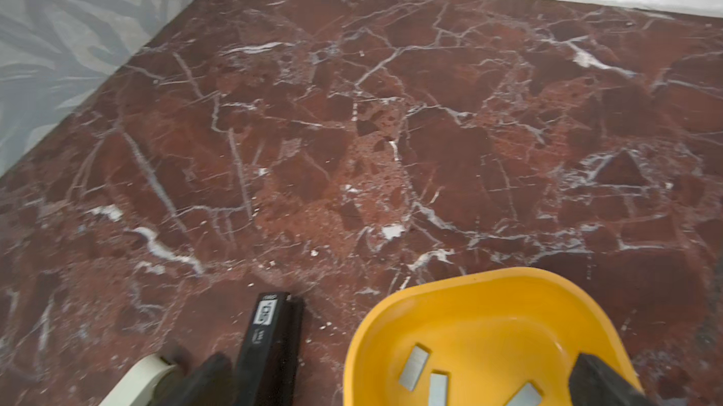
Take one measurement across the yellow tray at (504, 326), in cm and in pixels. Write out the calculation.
Actual size ≈ 16.5 cm
Edges: (344, 371), (634, 371)
Size in the image = 634 − 344 = 290 px
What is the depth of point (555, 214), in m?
0.312
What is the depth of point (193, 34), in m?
0.577
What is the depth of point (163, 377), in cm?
27.3
